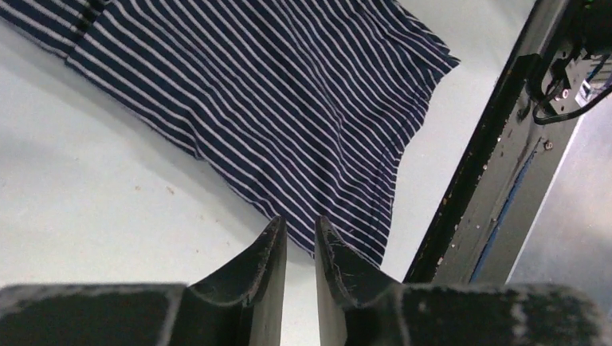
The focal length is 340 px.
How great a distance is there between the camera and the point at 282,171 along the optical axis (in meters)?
0.22

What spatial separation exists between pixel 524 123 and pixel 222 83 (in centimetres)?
32.1

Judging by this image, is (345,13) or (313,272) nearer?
(345,13)

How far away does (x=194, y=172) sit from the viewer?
20.6 cm

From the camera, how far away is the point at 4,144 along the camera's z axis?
0.16 m

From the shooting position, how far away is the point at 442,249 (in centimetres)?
33.1

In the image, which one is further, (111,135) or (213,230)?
(213,230)

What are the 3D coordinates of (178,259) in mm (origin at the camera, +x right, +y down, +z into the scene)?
(-79, 53, 208)

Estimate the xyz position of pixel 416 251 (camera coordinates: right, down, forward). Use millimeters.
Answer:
(101, 72, 313)

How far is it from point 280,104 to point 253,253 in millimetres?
139

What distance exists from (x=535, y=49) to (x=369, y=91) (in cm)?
22.2

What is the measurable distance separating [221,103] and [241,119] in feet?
0.05

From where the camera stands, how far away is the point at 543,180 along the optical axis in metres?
0.39

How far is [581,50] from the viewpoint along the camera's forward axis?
0.37 m

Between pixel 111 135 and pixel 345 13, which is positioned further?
pixel 345 13

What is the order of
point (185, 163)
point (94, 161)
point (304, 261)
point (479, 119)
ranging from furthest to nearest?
point (479, 119)
point (304, 261)
point (185, 163)
point (94, 161)

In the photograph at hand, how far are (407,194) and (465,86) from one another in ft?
0.37

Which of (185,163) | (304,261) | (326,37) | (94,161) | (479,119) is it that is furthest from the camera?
(479,119)

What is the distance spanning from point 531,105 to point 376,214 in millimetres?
233

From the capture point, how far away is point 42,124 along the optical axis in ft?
0.55

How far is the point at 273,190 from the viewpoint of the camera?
0.22 meters

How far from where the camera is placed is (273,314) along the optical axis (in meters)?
0.10

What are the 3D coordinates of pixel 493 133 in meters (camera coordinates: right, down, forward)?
(0.188, -0.039, 0.344)
